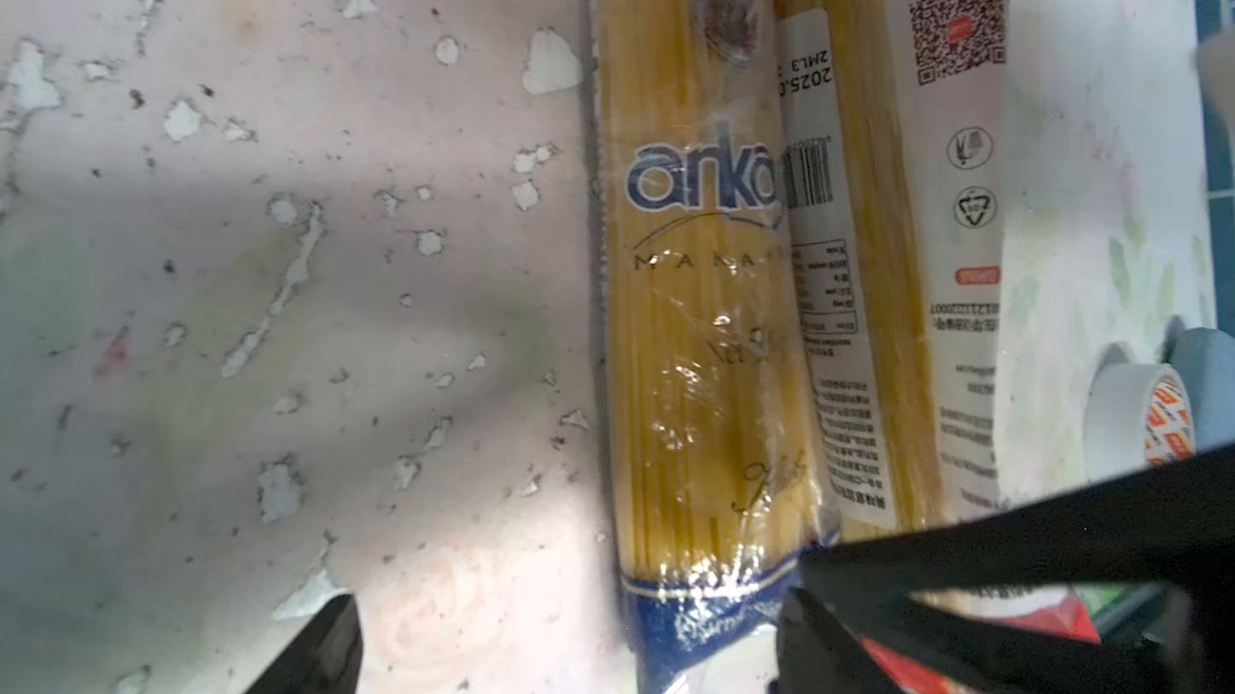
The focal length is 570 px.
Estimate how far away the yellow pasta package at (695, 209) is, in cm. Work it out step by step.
Actual size ~ 5.3 cm
Edge pixels: (604, 216), (784, 204)
Size in pixels = sqrt((784 - 604)**2 + (216 - 204)**2) = 180 px
Depth = focal length * actual size / size in pixels = 570 * 5.3 / 180 = 16.8 cm
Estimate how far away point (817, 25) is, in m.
0.171
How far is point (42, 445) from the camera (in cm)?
10.8
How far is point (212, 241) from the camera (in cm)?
12.4
